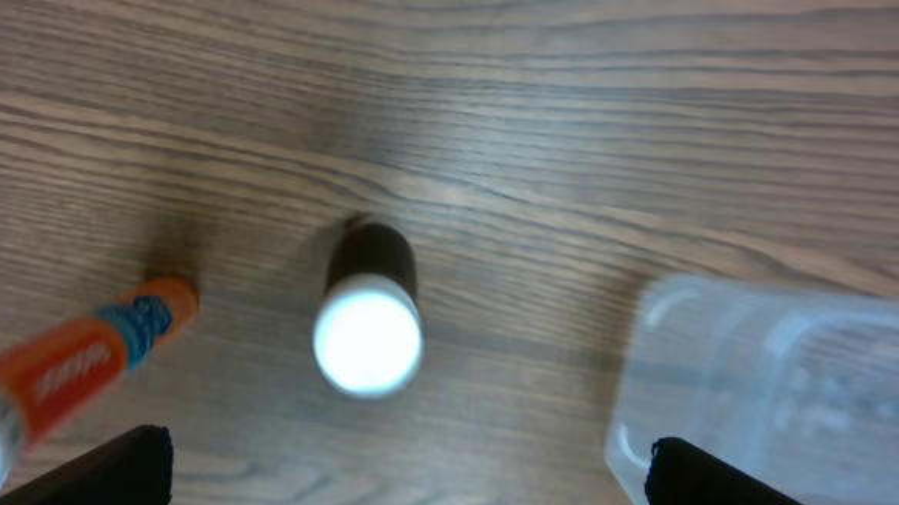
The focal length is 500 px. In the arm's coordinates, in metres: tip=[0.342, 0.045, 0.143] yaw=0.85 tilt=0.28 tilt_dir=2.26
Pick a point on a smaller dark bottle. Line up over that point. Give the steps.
Smaller dark bottle: pixel (367, 325)
Where the gripper would land: (398, 374)
Offset right in the picture ≈ -0.008 m
Offset up in the picture ≈ 0.014 m
Picture right, in the arm's axes = (cos(yaw), sin(yaw)) = (cos(0.85), sin(0.85)) = (0.660, 0.751)
Picture up, in the arm's axes = (-sin(yaw), cos(yaw)) = (-0.751, 0.660)
Move = offset right * picture right + offset up * picture up = -0.008 * (0.660, 0.751) + 0.014 * (-0.751, 0.660) = (-0.016, 0.003) m
New position = tip + move = (0.342, 0.045) + (-0.016, 0.003) = (0.326, 0.048) m
Length of the move = sqrt((-0.016)^2 + 0.003^2) = 0.016 m
Lined up before moving (within 0.02 m)? 0.016 < 0.02, so yes
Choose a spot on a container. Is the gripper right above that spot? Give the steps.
Container: pixel (761, 374)
Where the gripper would land: (398, 374)
Offset right in the picture ≈ 0.195 m
Offset up in the picture ≈ -0.045 m
Picture right, in the arm's axes = (cos(yaw), sin(yaw)) = (cos(0.85), sin(0.85)) = (0.660, 0.751)
Picture up, in the arm's axes = (-sin(yaw), cos(yaw)) = (-0.751, 0.660)
Move = offset right * picture right + offset up * picture up = 0.195 * (0.660, 0.751) + (-0.045) * (-0.751, 0.660) = (0.162, 0.117) m
New position = tip + move = (0.342, 0.045) + (0.162, 0.117) = (0.504, 0.162) m
Length of the move = sqrt(0.162^2 + 0.117^2) = 0.200 m
Lined up (within 0.02 m)? 0.200 >= 0.02, so no
